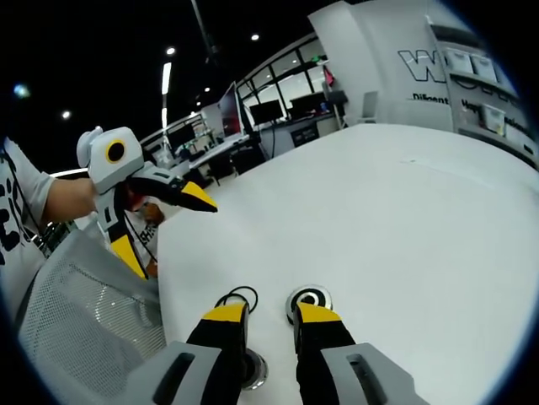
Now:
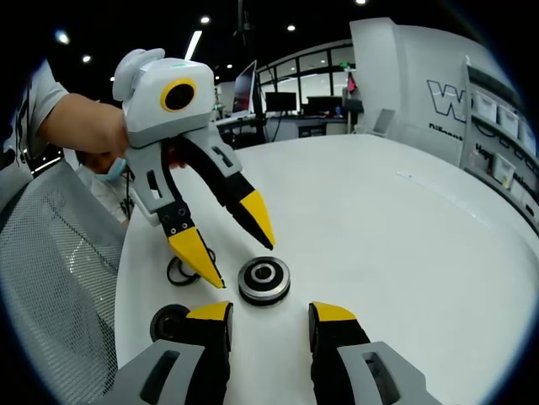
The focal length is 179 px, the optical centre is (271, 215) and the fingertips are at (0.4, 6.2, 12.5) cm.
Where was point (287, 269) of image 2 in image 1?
[329, 294]
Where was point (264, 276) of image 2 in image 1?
[309, 303]
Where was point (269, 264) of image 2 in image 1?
[312, 292]
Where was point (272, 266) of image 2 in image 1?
[315, 293]
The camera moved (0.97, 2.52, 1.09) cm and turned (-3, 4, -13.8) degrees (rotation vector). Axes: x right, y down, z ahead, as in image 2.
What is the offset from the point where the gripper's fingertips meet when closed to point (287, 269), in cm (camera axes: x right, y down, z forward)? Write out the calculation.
In image 1: (329, 294)
Lens distortion: too large to triangulate
Depth: about 13.9 cm
Right of the camera = (x - centre x) * depth / focal length = (287 - 271) * 13.9 / 179 = 1.2 cm
Down from the camera = (y - centre y) * depth / focal length = (269 - 215) * 13.9 / 179 = 4.2 cm
From the fingertips = (right, down, depth) - fingertips = (1.2, 4.2, 13.9) - (0.4, 6.2, 12.5) = (0.8, -2.0, 1.4) cm
Between the fingers? no
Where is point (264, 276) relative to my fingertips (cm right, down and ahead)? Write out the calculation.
In image 1: (309, 303)
Lens distortion: too large to triangulate
Depth: about 13.4 cm
Right of the camera: about -0.6 cm
Down from the camera: about 4.7 cm
From the fingertips = (right, down, depth) - fingertips = (-0.6, 4.7, 13.4) - (0.4, 6.2, 12.5) = (-1.0, -1.5, 0.9) cm
Between the fingers? maybe
